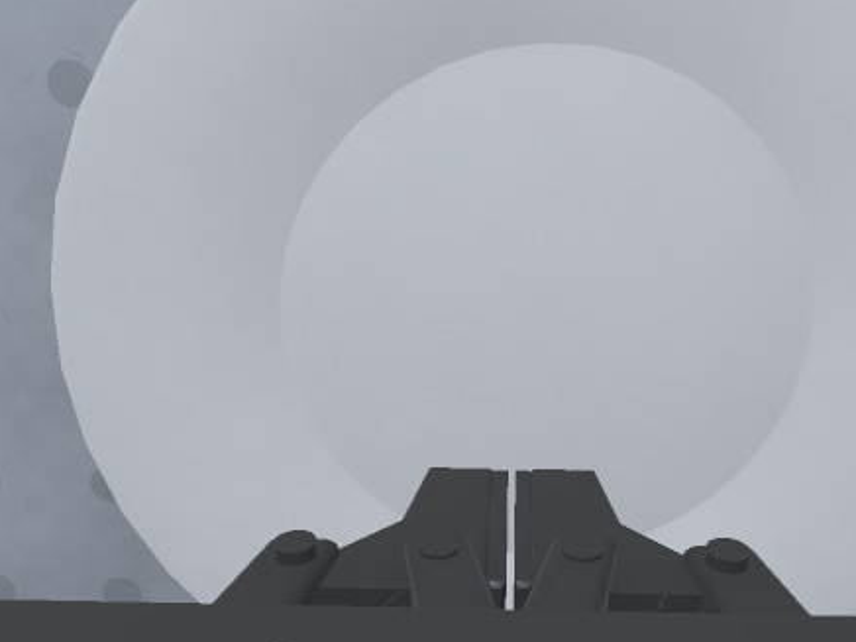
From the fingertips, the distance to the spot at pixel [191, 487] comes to 16.1 centimetres.
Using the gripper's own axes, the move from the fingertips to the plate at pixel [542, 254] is 0.8 centimetres to the right, 0.2 centimetres up and 13.2 centimetres forward.
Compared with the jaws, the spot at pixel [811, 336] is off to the right.
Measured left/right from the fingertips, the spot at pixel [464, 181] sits 1.3 centimetres to the left.
